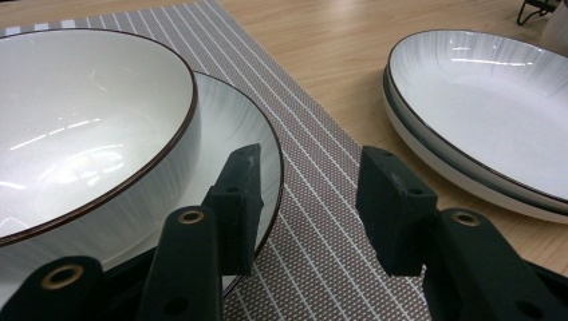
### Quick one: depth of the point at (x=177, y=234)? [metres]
0.062 metres

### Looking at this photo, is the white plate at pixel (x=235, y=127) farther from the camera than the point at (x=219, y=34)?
no

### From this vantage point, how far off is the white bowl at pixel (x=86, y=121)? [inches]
6.0 inches

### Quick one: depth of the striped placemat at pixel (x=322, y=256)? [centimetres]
15.0 centimetres

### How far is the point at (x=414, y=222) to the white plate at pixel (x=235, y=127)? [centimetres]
13.2 centimetres

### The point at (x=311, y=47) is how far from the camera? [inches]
11.5 inches

